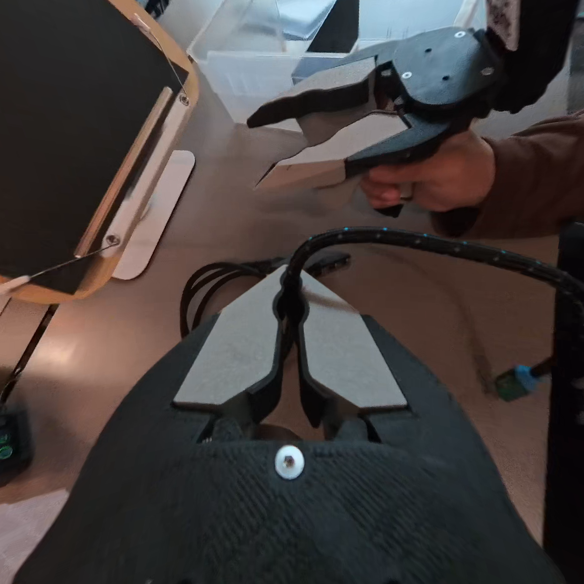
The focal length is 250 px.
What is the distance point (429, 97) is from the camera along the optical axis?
0.141 m

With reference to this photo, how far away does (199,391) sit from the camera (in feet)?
0.222

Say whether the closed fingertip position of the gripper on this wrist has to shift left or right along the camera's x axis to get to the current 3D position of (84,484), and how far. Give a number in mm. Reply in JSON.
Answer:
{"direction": "left", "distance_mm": 42}

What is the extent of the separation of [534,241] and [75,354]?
54.9 centimetres

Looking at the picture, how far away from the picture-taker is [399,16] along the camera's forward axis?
0.369 metres

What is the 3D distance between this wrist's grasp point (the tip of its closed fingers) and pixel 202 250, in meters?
0.221

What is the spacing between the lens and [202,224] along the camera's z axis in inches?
13.65

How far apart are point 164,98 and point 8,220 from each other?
200 millimetres

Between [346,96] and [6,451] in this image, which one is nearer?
[346,96]

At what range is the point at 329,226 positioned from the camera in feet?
0.967

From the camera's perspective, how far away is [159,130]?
0.923ft

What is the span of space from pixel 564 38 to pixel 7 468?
0.577 m

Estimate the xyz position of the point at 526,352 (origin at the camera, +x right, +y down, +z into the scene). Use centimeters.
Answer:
(20.0, 5.2, 20.9)

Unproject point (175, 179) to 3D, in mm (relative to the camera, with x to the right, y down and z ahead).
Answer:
(-183, -176, 384)

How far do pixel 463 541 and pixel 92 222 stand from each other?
12.56 inches

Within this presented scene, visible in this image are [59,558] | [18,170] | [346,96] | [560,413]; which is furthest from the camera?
[560,413]

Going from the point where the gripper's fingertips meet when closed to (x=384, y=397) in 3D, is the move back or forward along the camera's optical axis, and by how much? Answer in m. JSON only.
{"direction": "back", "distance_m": 0.086}

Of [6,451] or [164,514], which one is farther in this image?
[6,451]

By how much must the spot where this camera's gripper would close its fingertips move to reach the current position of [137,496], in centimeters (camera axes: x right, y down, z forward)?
(-2.8, 5.2, -10.7)

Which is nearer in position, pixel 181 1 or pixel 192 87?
pixel 192 87

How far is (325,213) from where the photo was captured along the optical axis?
30.2 cm

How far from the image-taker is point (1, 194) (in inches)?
7.96

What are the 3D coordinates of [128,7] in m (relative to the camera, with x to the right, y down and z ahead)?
(-0.176, -0.306, 0.264)

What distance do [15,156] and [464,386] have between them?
0.431 m

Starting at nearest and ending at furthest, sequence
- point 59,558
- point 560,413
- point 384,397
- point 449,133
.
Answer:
1. point 59,558
2. point 384,397
3. point 449,133
4. point 560,413

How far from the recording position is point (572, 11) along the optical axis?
11.5 centimetres

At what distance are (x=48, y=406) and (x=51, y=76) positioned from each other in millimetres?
367
